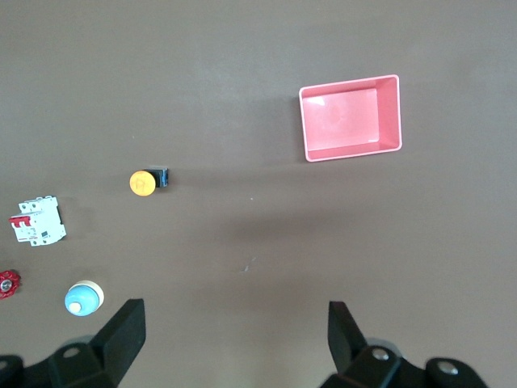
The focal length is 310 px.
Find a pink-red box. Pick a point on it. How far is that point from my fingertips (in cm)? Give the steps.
Where the fingertips would meet: at (239, 309), depth ~ 16.4 cm
Pink-red box: at (352, 153), depth ~ 47.9 cm
Ahead = object depth - fingertip depth = 47.9 - 16.4 = 31.5 cm
Right of the fingertips ~ 15.2 cm
Down from the fingertips ~ -12.4 cm
Distance = sqrt(ahead**2 + right**2 + down**2) = sqrt(31.5**2 + 15.2**2 + (-12.4)**2) = 37.1 cm
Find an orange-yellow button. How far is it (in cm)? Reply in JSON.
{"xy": [143, 182], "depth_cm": 47.3}
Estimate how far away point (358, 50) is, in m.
0.500
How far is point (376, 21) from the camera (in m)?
0.490
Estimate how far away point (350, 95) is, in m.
0.514
